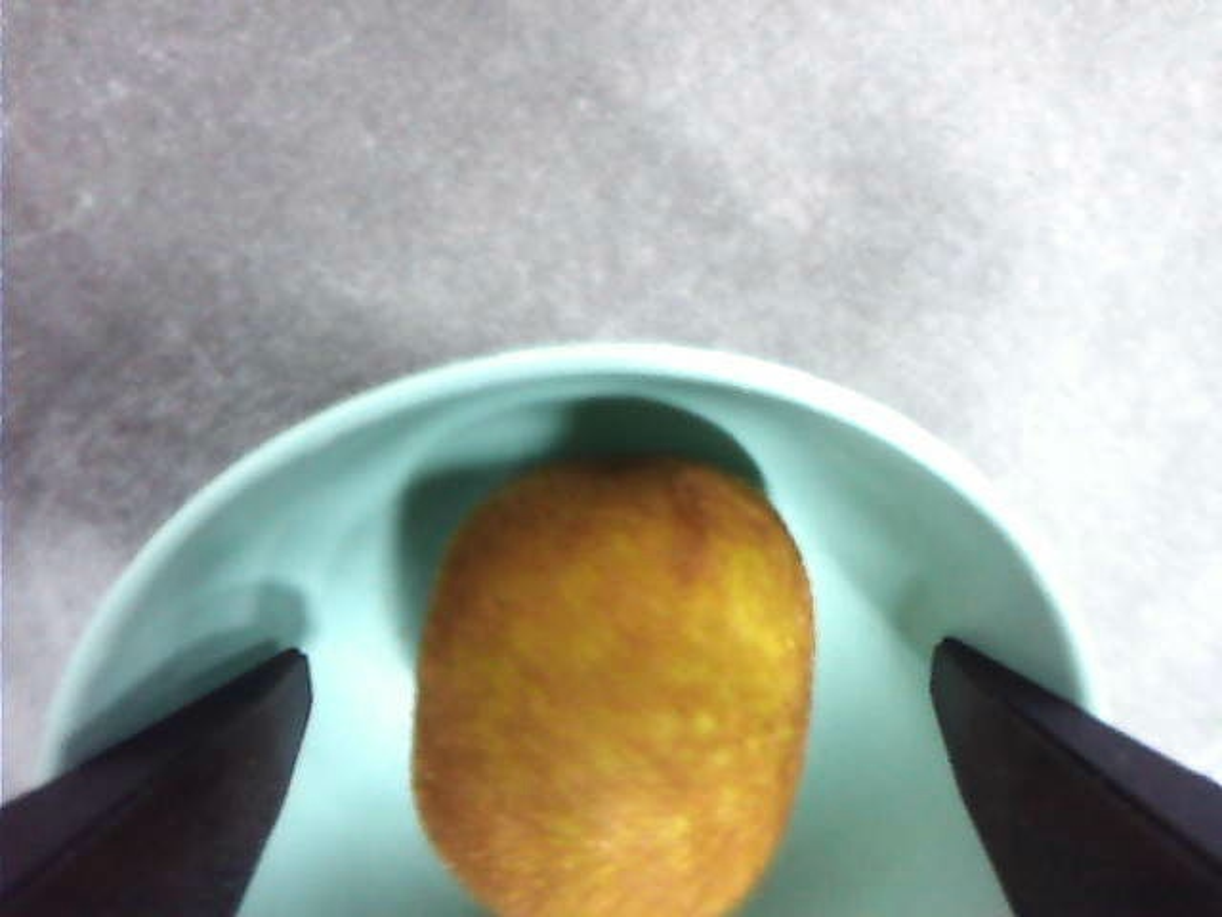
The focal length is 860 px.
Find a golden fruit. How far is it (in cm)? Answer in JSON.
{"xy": [611, 679], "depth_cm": 11.1}
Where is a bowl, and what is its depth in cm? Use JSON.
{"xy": [898, 478], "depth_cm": 12.2}
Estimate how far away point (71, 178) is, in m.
0.133
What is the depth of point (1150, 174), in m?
0.155
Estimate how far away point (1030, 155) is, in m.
0.152
